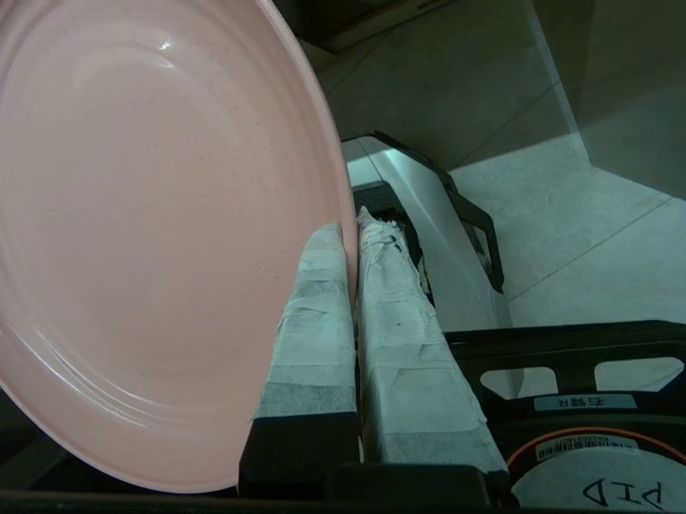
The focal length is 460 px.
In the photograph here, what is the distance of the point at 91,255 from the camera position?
191 millimetres

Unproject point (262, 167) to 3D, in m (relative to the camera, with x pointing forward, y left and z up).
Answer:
(0.159, 0.028, 0.031)

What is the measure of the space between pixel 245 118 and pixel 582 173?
40.28 inches

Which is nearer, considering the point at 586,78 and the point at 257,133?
the point at 257,133

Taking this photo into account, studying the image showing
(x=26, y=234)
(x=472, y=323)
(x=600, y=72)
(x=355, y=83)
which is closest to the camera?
(x=26, y=234)

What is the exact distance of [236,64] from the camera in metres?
0.148

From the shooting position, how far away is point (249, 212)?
166 mm

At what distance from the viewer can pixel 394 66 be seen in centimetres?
105.9

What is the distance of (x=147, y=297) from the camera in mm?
190

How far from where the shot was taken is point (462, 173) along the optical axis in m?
1.081

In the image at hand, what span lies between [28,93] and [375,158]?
0.729 m

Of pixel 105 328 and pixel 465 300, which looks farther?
pixel 465 300

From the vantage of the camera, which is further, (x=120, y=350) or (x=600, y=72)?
(x=600, y=72)

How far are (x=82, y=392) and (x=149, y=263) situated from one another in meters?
0.069

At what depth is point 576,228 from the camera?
104.7 centimetres

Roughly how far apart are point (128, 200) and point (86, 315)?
0.192 feet

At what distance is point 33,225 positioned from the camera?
18.9cm

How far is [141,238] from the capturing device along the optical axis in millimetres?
184

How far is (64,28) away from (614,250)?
112.3 cm

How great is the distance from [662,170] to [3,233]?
635mm

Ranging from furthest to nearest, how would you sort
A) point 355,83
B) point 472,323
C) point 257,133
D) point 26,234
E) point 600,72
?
point 355,83, point 472,323, point 600,72, point 26,234, point 257,133

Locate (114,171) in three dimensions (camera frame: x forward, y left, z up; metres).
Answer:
(0.178, 0.092, 0.034)

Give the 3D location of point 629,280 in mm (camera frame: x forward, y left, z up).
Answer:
(1045, -632, -51)
